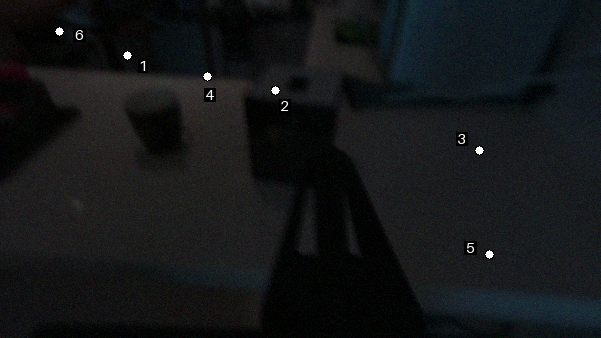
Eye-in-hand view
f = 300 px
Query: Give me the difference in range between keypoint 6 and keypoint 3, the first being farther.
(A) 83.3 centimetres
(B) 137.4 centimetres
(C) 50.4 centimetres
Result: A
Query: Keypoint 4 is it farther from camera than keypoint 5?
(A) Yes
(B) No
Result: A
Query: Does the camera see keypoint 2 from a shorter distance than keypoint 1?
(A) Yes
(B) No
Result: A
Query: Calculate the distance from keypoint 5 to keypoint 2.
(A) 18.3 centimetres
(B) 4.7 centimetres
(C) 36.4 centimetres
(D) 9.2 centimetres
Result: C
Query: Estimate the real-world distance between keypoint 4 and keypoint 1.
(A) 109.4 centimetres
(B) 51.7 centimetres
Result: B
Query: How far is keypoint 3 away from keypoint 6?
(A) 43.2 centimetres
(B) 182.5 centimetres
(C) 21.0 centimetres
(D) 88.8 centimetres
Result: B
